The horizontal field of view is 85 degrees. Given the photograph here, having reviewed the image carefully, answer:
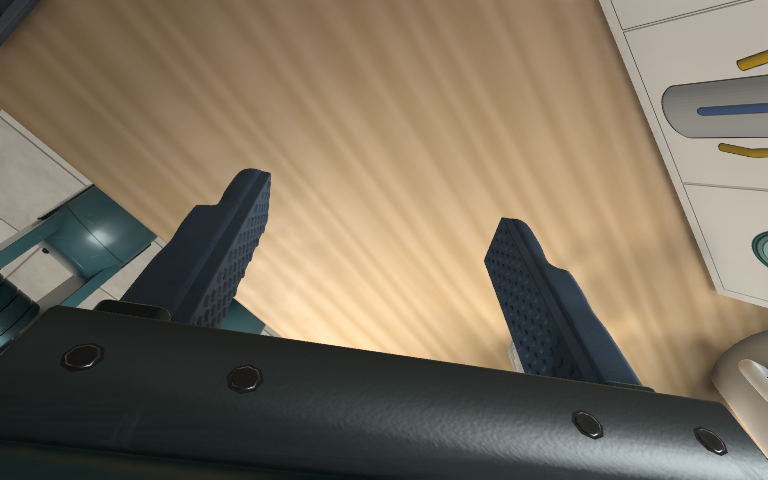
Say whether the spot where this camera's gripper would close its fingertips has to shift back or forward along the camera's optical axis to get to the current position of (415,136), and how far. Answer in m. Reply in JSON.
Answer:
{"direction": "forward", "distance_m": 0.136}

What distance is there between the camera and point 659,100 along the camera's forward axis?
26.3cm

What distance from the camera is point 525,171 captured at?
0.304m

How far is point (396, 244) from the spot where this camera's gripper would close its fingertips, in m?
0.183

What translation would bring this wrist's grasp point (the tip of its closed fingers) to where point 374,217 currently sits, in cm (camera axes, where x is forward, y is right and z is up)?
(16.9, -0.7, 1.0)

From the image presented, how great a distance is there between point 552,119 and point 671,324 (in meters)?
0.241

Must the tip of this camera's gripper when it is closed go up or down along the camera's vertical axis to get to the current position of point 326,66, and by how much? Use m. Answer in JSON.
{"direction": "up", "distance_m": 0.100}

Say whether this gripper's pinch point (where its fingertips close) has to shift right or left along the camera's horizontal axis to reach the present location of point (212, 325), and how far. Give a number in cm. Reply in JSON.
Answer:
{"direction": "left", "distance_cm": 4.0}

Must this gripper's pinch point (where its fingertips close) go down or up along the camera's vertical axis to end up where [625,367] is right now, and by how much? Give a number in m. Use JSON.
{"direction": "down", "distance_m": 0.036}

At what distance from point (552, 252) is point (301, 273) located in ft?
0.672

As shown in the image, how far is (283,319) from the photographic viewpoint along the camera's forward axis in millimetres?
374

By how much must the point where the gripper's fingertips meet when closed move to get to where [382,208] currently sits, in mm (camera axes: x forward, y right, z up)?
(165, -1, 16)

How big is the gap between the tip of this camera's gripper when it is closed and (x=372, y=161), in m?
0.153

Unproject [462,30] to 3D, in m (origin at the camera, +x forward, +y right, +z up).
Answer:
(0.254, 0.047, 0.126)

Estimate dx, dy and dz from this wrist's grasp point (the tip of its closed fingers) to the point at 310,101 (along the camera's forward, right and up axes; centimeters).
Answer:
(12.2, -4.8, 8.2)

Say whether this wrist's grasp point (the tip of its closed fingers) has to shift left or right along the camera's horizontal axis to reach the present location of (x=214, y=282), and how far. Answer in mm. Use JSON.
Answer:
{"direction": "left", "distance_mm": 38}

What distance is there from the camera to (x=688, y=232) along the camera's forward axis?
334 mm

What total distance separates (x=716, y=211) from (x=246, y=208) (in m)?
0.324

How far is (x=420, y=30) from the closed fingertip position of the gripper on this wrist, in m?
0.157

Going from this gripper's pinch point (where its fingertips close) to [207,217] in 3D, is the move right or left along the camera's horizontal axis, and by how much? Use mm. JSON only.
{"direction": "left", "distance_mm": 46}
